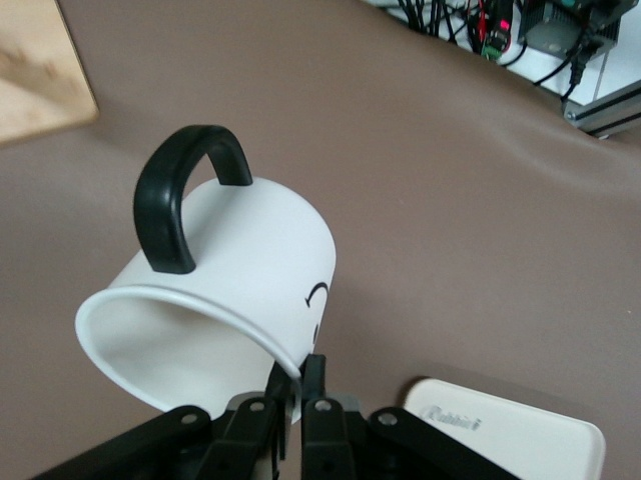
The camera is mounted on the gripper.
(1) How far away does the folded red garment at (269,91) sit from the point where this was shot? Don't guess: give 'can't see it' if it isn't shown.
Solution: can't see it
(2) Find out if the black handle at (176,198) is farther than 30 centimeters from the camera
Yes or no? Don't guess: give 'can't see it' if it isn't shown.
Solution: No.
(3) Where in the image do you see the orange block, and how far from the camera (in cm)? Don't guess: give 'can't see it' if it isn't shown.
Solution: can't see it
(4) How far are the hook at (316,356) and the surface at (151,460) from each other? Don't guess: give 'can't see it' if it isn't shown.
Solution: can't see it
